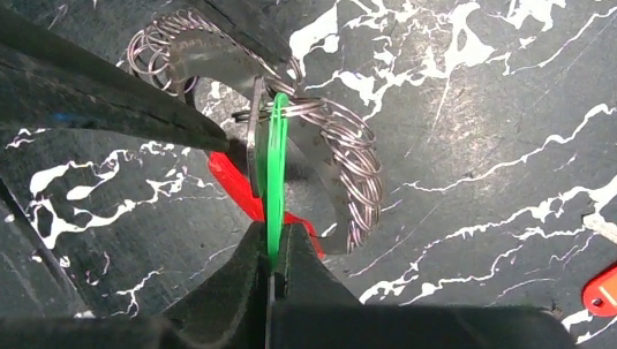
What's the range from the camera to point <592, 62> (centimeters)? I'd estimate 22.6 cm.
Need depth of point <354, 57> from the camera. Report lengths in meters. About 0.232 m from the camera.
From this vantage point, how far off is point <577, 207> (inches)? I'd estimate 9.7 in.
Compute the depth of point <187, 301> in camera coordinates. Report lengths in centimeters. It's roughly 8.6 cm from the lens.
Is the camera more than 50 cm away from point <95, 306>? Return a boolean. False
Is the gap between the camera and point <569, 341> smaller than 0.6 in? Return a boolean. False
